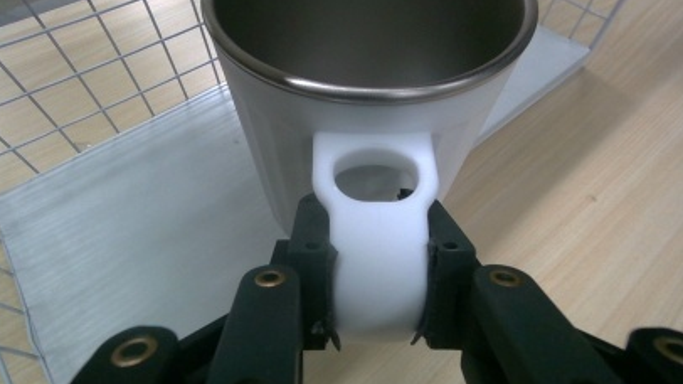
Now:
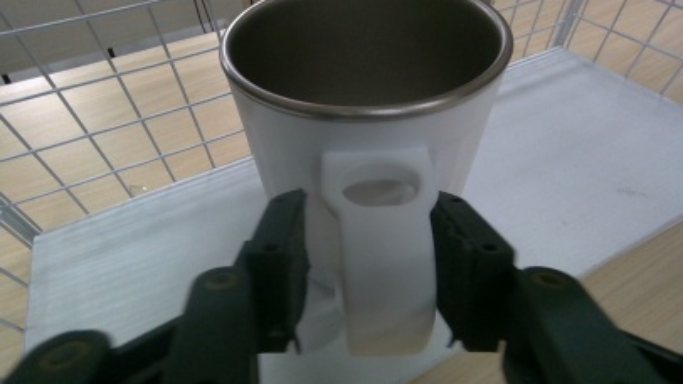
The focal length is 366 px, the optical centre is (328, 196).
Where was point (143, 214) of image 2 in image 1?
[98, 163]
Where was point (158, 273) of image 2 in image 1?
[126, 208]
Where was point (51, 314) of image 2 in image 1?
[33, 256]
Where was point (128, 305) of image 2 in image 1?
[105, 237]
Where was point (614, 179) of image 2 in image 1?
hidden
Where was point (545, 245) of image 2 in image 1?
hidden
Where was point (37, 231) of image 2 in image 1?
out of view
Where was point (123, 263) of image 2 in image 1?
[90, 206]
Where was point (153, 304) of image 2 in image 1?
[128, 232]
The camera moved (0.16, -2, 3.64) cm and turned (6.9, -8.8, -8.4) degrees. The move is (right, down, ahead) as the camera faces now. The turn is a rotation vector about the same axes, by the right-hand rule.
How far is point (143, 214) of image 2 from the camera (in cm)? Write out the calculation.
Match in image 1: (98, 163)
Lens distortion: small
Without the rotation = (98, 163) rotated by (-6.9, 8.8, 8.4) degrees = (175, 181)
Shift in y = 181 - 214 = -33 px
Pixels from centre = 181 - 196 = -15 px
Depth = (focal length * move down - pixels from centre * move ahead) / shift = (366 * (-2) - (-15) * 3.64) / (-33) = (-732 - (-54.6)) / (-33) = -677.4 / (-33) = 20.5 cm
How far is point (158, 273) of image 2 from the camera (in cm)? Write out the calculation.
Match in image 1: (126, 208)
Lens distortion: small
Without the rotation = (126, 208) rotated by (-6.9, 8.8, 8.4) degrees = (190, 226)
Shift in y = 226 - 273 = -47 px
Pixels from centre = 226 - 196 = 30 px
Depth = (focal length * move down - pixels from centre * move ahead) / shift = (366 * (-2) - 30 * 3.64) / (-47) = (-732 - 109.2) / (-47) = -841.2 / (-47) = 17.9 cm
